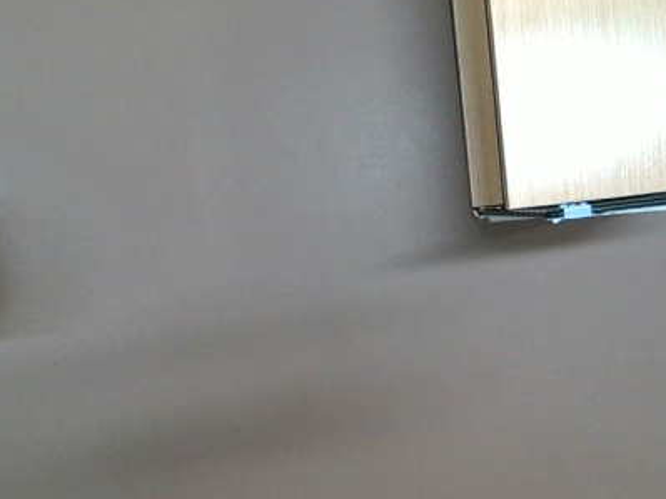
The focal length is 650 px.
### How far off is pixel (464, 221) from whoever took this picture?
60.6 cm.

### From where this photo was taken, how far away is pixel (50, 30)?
61.5 cm.

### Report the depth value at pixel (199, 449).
63.0 cm.

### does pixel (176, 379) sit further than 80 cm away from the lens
Nope.

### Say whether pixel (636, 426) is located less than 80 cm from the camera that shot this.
Yep.

